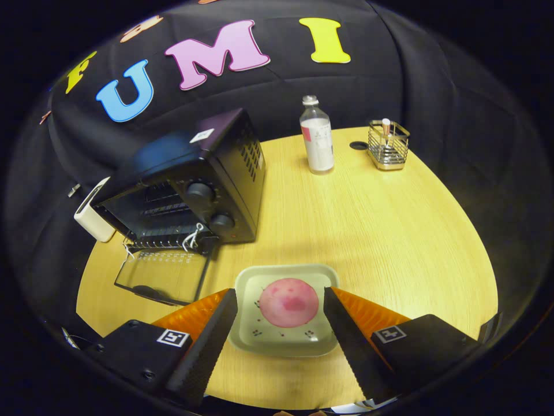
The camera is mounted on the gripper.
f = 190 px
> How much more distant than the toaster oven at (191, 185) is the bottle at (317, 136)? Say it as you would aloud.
Thirteen centimetres
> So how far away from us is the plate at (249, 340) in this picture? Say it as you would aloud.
Nineteen centimetres
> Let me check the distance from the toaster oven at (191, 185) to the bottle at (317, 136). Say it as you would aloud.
Twenty-six centimetres
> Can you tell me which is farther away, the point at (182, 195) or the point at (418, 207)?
The point at (418, 207)
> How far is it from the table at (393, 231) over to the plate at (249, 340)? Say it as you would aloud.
Twenty-nine centimetres
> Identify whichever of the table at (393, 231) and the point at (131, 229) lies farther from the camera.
The point at (131, 229)
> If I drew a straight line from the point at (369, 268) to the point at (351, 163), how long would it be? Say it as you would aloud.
Twenty-nine centimetres
